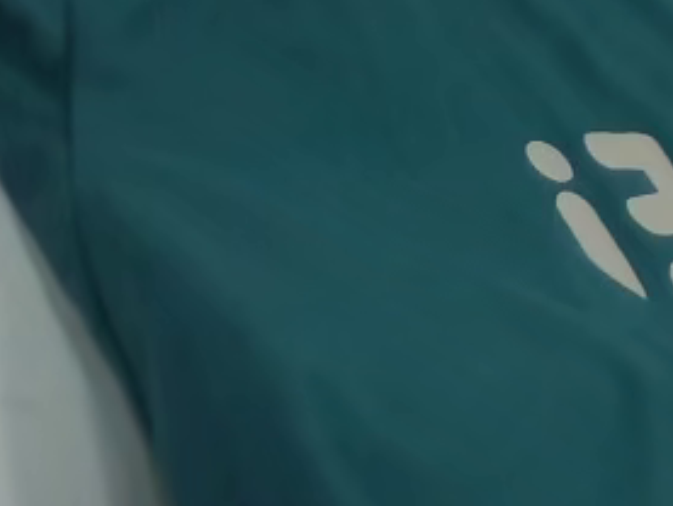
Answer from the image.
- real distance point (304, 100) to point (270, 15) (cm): 3
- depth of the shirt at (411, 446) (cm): 26
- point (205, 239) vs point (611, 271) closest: point (205, 239)
